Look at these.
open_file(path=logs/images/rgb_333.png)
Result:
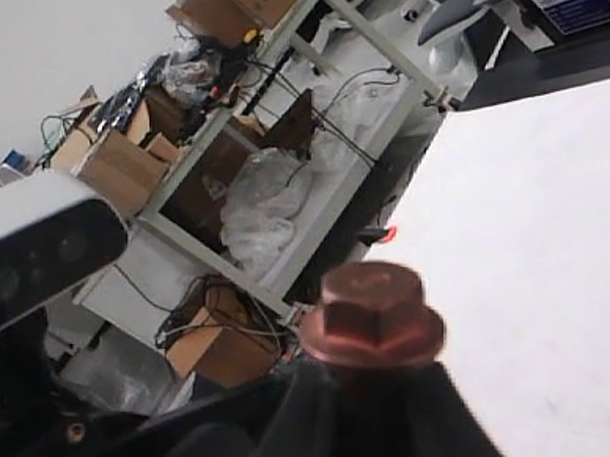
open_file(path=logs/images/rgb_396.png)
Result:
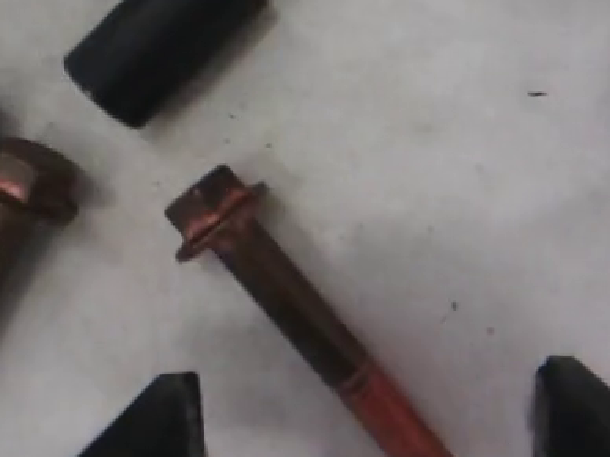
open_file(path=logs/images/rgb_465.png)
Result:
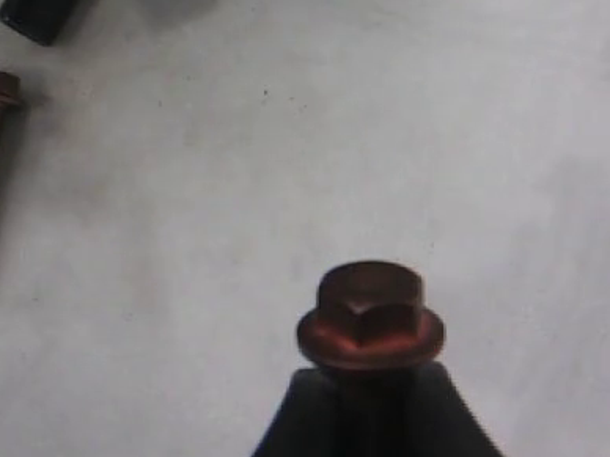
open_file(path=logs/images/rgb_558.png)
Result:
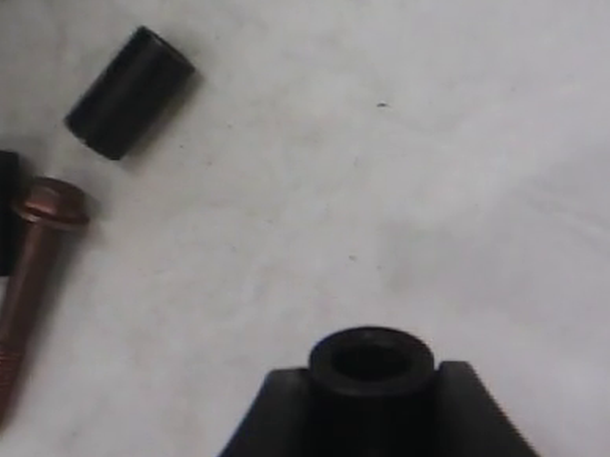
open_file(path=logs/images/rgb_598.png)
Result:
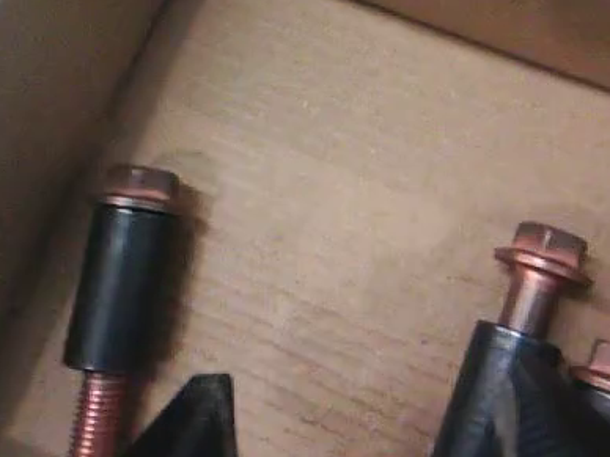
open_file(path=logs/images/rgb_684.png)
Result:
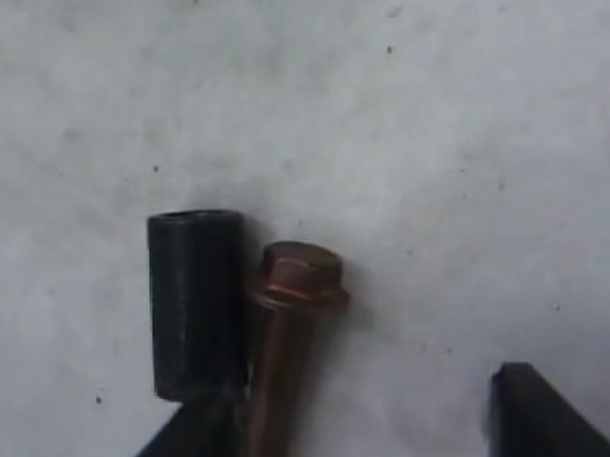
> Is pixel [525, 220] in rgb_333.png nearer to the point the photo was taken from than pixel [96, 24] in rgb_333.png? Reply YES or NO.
YES.
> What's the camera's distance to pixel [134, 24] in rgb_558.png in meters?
~0.21 m.
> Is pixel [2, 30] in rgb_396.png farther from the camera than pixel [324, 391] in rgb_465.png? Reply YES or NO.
YES.
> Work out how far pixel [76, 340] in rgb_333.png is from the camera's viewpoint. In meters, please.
~3.53 m.
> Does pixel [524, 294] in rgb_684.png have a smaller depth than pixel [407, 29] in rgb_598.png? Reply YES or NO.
YES.
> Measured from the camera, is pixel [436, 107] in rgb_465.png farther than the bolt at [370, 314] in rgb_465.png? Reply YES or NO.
YES.
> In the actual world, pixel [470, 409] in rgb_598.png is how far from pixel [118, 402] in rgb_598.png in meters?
~0.07 m.
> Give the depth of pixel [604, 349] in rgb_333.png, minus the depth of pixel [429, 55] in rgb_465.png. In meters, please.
0.22 m.
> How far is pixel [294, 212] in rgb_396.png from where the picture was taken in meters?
~0.15 m.
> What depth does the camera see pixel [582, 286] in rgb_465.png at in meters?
~0.22 m.
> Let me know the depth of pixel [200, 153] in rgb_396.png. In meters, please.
~0.15 m.
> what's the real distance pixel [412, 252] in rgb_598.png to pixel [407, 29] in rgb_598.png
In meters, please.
~0.05 m.
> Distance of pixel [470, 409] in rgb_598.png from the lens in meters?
~0.15 m.
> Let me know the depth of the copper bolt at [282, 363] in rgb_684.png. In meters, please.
~0.14 m.
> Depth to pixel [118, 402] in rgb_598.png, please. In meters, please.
~0.16 m.
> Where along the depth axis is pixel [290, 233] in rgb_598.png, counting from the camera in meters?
~0.17 m.
